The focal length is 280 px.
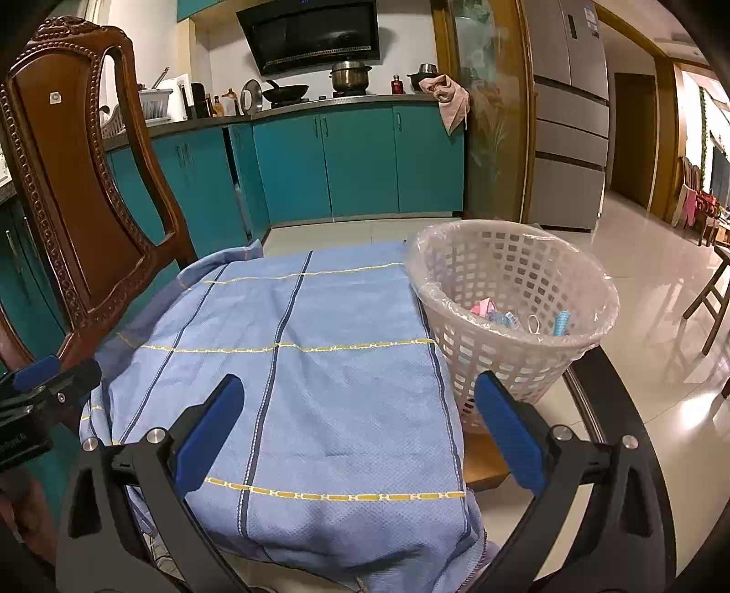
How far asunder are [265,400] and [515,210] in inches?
44.37

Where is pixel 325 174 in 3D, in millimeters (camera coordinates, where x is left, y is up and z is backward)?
(216, 742, -1582)

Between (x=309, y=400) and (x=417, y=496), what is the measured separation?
126mm

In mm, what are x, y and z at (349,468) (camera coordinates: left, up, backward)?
(9, -126, -178)

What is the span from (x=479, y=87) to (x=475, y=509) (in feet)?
5.45

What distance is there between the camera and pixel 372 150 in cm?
149.4

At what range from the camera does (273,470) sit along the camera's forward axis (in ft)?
0.60

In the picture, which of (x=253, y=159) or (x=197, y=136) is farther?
(x=253, y=159)

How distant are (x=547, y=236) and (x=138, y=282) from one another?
0.64 metres

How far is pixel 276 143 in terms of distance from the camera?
146.3 cm

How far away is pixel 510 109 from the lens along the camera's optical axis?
2.701 feet

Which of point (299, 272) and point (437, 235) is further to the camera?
point (299, 272)

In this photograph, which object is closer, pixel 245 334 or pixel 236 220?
pixel 245 334

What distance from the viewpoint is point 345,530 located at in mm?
140

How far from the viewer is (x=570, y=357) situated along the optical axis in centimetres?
23.3

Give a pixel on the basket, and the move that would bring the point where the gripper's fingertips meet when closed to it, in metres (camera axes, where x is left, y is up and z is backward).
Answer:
[511,356], offset (-0.143, -0.021, -0.110)

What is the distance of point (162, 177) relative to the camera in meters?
0.38

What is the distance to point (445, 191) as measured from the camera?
1623 mm
